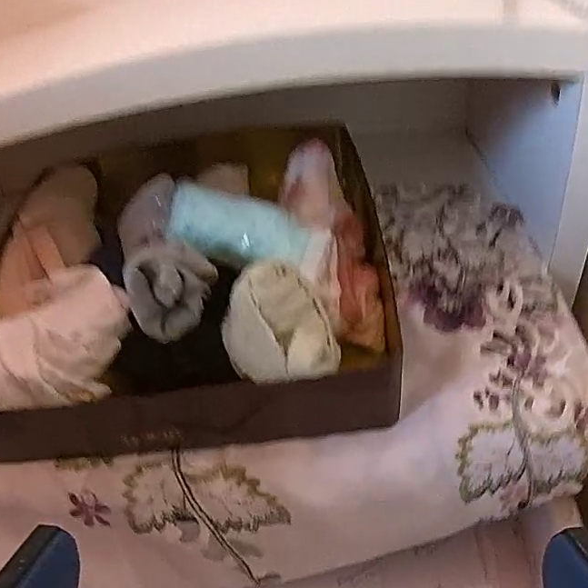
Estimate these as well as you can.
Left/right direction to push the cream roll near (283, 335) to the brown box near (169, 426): left.
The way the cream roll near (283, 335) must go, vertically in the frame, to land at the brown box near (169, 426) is down.
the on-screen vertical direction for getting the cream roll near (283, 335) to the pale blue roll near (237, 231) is up
